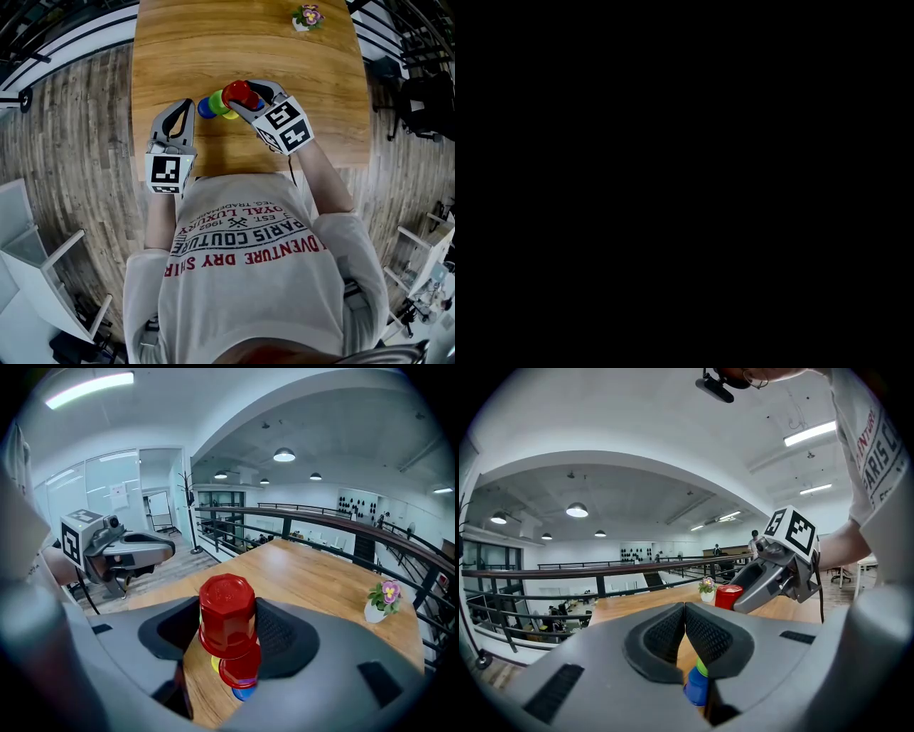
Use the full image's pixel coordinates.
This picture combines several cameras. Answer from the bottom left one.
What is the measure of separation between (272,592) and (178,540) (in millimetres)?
3427

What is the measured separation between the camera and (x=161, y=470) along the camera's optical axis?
328.4 centimetres

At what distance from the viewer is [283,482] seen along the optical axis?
472.0 centimetres

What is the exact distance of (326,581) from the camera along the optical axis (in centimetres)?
35.2

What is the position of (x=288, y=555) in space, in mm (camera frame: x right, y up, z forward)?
(341, -50, 566)

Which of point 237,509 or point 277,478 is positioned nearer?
point 237,509

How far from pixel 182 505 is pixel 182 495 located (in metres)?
0.25

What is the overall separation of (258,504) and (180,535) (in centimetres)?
521.9

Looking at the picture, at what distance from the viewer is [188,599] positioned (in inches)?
3.26

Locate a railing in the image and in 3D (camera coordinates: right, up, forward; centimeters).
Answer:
(320, 520), at (64.8, 18.4, 61.4)

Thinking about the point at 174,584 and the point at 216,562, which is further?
the point at 216,562

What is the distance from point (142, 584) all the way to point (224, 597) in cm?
205.3

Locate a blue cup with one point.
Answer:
(243, 694)

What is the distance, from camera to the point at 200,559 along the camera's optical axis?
213.9 centimetres

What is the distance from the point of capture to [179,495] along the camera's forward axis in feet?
7.88

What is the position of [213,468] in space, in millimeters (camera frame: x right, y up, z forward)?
(-681, 3651, 4329)

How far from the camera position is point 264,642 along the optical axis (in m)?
0.07

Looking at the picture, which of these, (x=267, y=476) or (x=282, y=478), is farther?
(x=267, y=476)

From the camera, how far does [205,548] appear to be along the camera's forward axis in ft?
7.90
